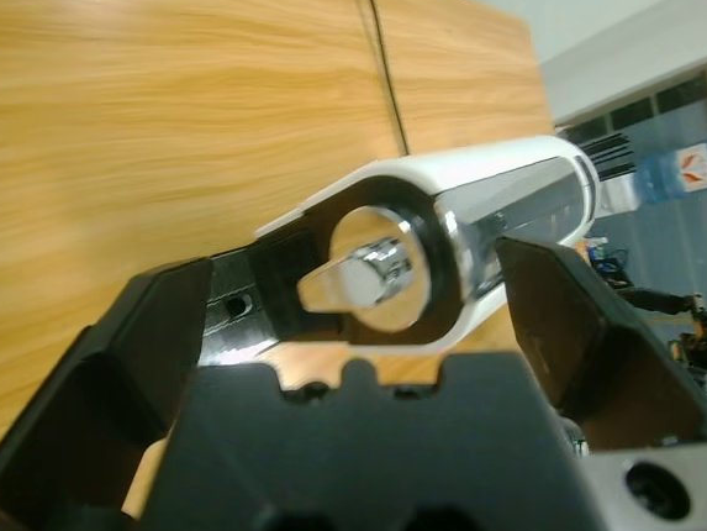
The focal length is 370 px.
1. Looking at this photo, would you say the point at (302, 51) is nearer to the camera than the point at (300, 450)?
No.
2. If I'm looking through this camera, how far away is the point at (331, 219)? I need it in inches.
8.3 in.
3. From the camera, how far is the point at (553, 101)? I need it in inches.
86.9 in.
4. Estimate the distance between the camera and the point at (617, 390). I need it in inches.
2.9 in.
5. Could you estimate how far the point at (107, 220) is from the camera? I need it in inches.
10.1 in.
6. How much distance separates the camera from the point at (437, 346)? I need it in inches.
7.1 in.
7. Next, the distance between the point at (302, 51) and the point at (107, 220). I need it in inches.
10.7 in.
8. Not the pixel distance, the real one: how far is the point at (300, 450) from the point at (331, 219)? I need it in inches.
6.8 in.
